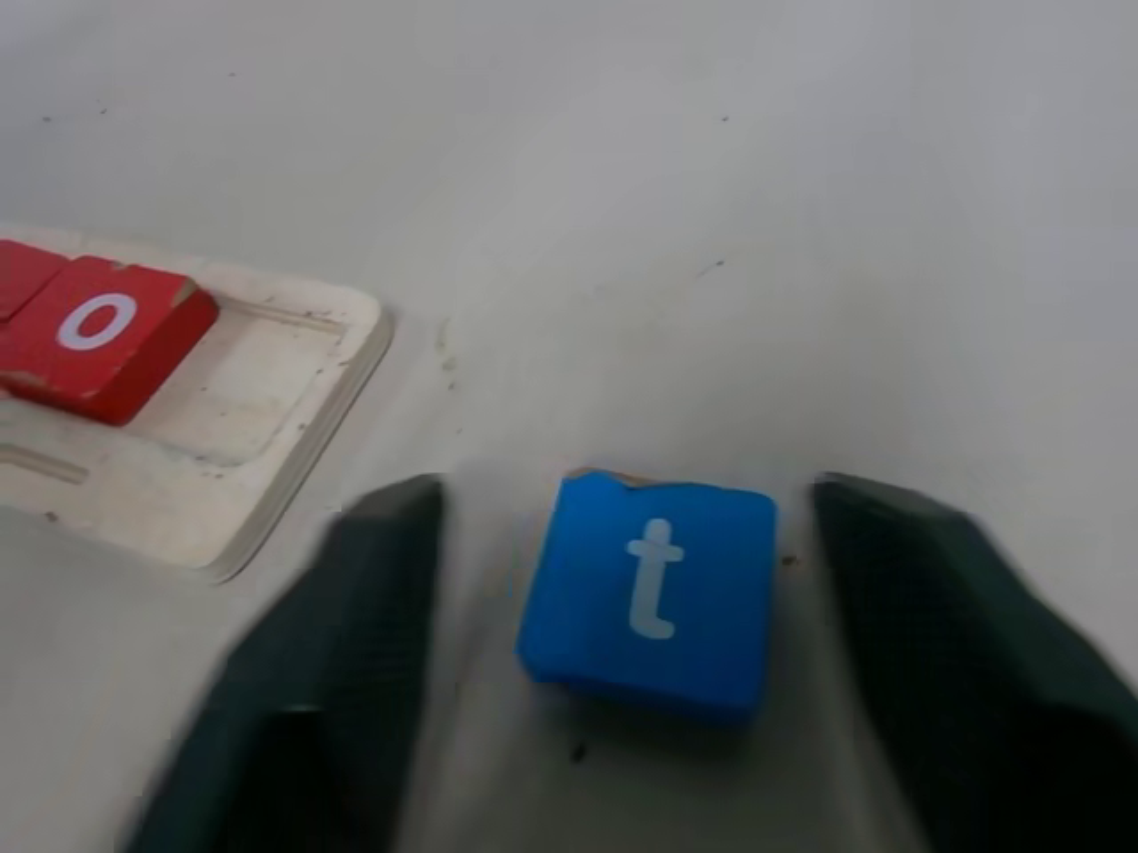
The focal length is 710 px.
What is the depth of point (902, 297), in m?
0.126
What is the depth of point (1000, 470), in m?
0.106
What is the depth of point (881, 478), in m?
0.107
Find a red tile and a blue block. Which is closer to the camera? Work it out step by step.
Red tile: at (109, 329), depth ~ 12.3 cm
Blue block: at (649, 594), depth ~ 9.0 cm
Compare the depths: 9.0 < 12.3
Closer: blue block
